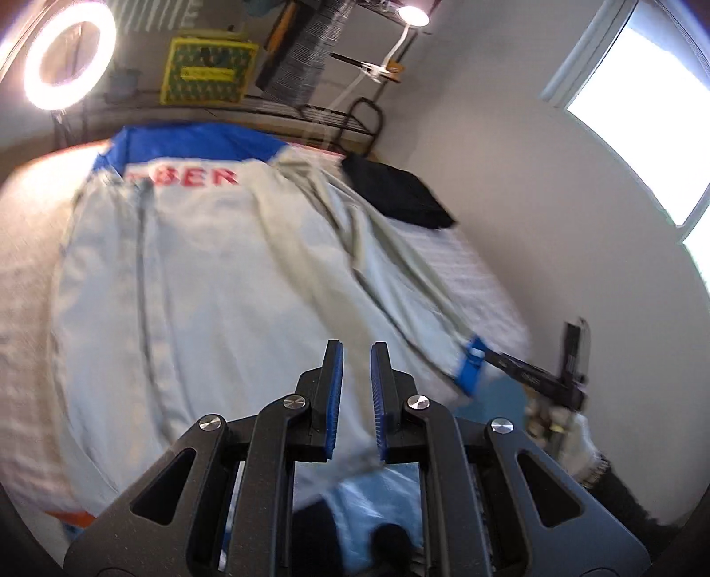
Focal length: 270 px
- Camera-to-pale jacket at pixel (200, 249) range?
- 332 millimetres.
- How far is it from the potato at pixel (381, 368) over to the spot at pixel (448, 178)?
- I can't spot any potato.
